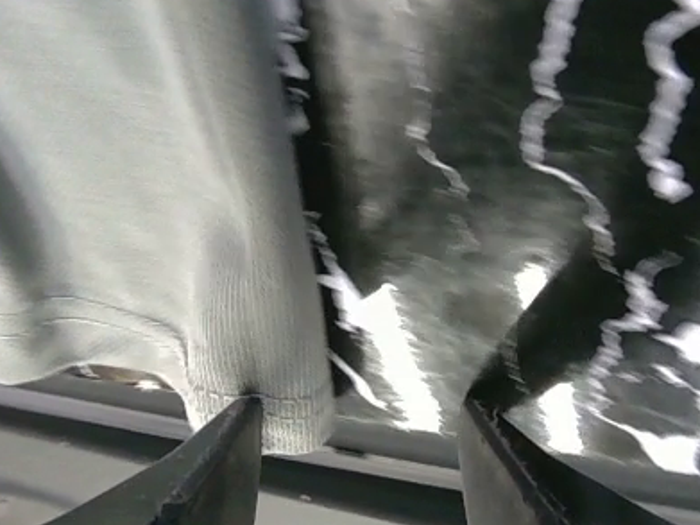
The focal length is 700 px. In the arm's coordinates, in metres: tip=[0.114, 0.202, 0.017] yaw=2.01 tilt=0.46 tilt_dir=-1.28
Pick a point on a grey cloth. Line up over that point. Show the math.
Grey cloth: pixel (40, 154)
Spot straight below the gripper: (380, 380)
Gap right in the image ≈ -0.074 m
Gap up in the image ≈ 0.042 m
Image right, in the arm's axes = (cos(yaw), sin(yaw)) = (cos(2.01), sin(2.01)) = (-0.425, 0.905)
Image up, in the arm's axes = (-sin(yaw), cos(yaw)) = (-0.905, -0.425)
Move = gap right · image right + gap up · image up = -0.074 · (-0.425, 0.905) + 0.042 · (-0.905, -0.425) = (-0.007, -0.085) m
New position = tip + move = (0.114, 0.202) + (-0.007, -0.085) = (0.107, 0.117) m
Distance to move = √((-0.007)² + (-0.085)²) = 0.085 m
Already lined up (within 0.02 m)? 0.085 ≥ 0.02, so no
